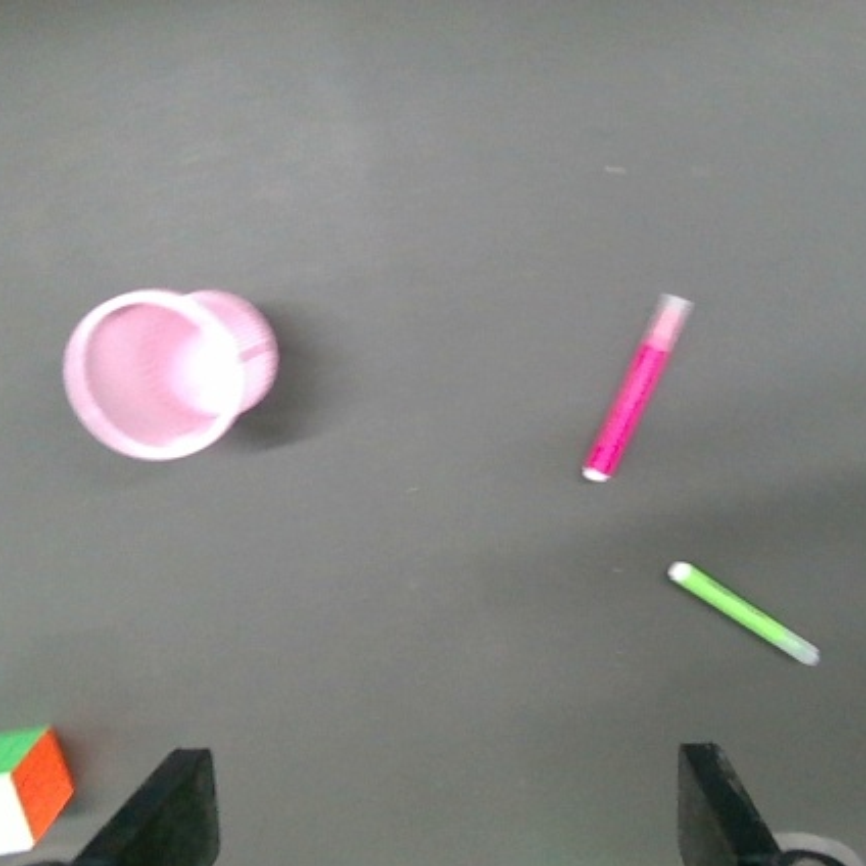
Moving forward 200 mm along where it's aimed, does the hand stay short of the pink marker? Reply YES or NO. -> YES
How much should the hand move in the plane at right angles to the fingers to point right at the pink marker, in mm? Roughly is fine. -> 112 to the right and 130 up
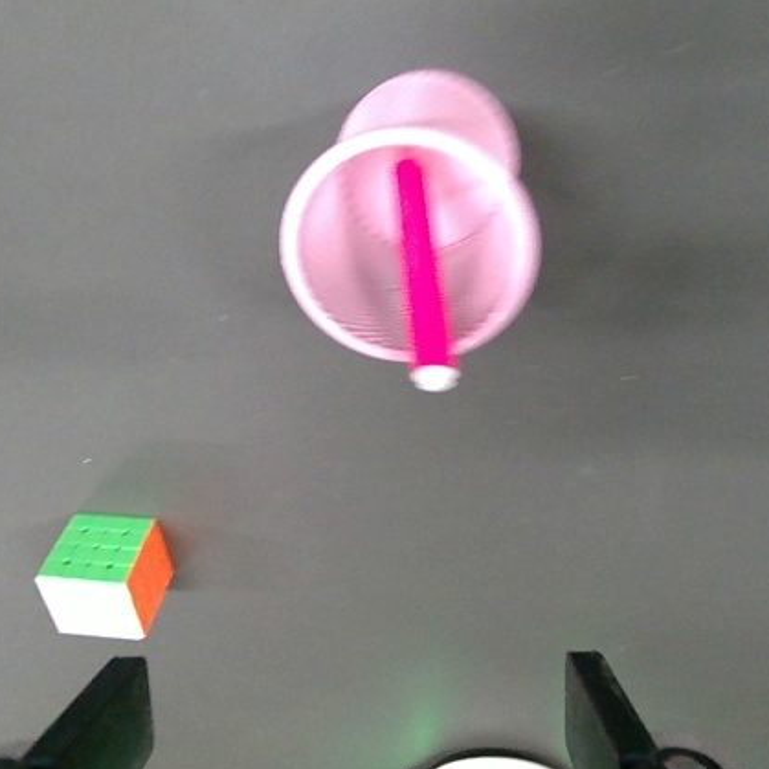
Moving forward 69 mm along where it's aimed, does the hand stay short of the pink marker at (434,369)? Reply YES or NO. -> YES
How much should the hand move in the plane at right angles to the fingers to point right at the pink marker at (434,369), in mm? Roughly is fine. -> 20 to the right and 76 up
